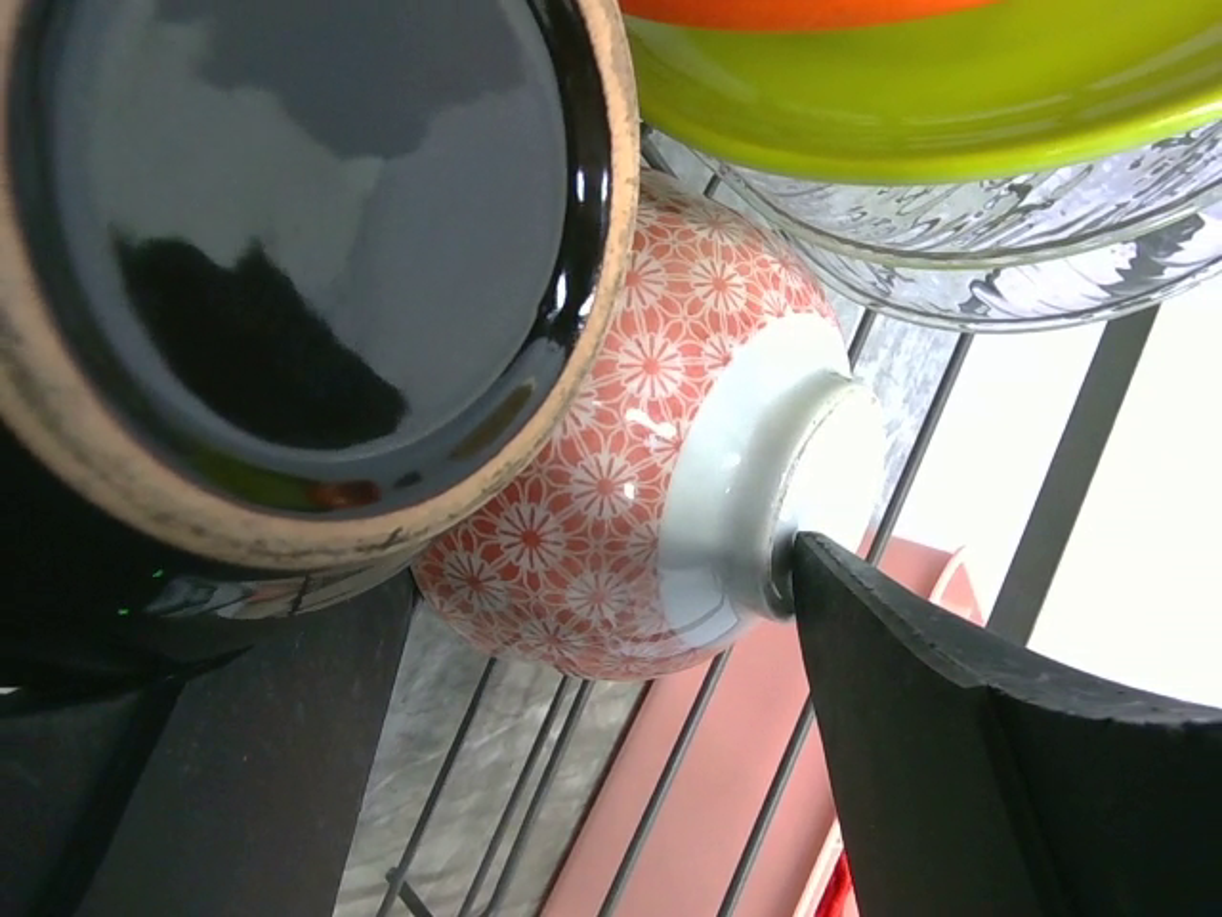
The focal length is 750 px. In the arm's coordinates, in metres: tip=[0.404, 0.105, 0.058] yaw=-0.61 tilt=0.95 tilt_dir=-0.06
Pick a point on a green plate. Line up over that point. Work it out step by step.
Green plate: pixel (917, 98)
Spot straight below the gripper: (599, 547)
Error right in the image ≈ 0.017 m
Error up in the image ≈ 0.080 m
Image right, in the arm's axes = (cos(yaw), sin(yaw)) = (cos(-0.61), sin(-0.61)) = (0.820, -0.573)
Image up, in the arm's axes = (-sin(yaw), cos(yaw)) = (0.573, 0.820)
Move = error right × image right + error up × image up = 0.017 × (0.820, -0.573) + 0.080 × (0.573, 0.820) = (0.060, 0.056) m
New position = tip + move = (0.404, 0.105) + (0.060, 0.056) = (0.464, 0.161) m
Length of the move = √(0.060² + 0.056²) = 0.082 m
Lined up before the move (within 0.02 m)? 0.082 ≥ 0.02, so no
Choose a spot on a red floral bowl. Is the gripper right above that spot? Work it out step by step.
Red floral bowl: pixel (611, 518)
Spot straight below the gripper: (599, 547)
Error right in the image ≈ -0.011 m
Error up in the image ≈ 0.016 m
Image right, in the arm's axes = (cos(yaw), sin(yaw)) = (cos(-0.61), sin(-0.61)) = (0.820, -0.573)
Image up, in the arm's axes = (-sin(yaw), cos(yaw)) = (0.573, 0.820)
Move = error right × image right + error up × image up = -0.011 × (0.820, -0.573) + 0.016 × (0.573, 0.820) = (0.000, 0.019) m
New position = tip + move = (0.404, 0.105) + (0.000, 0.019) = (0.404, 0.124) m
Length of the move = √(0.000² + 0.019²) = 0.019 m
Lined up (within 0.02 m)? 0.019 < 0.02, so yes
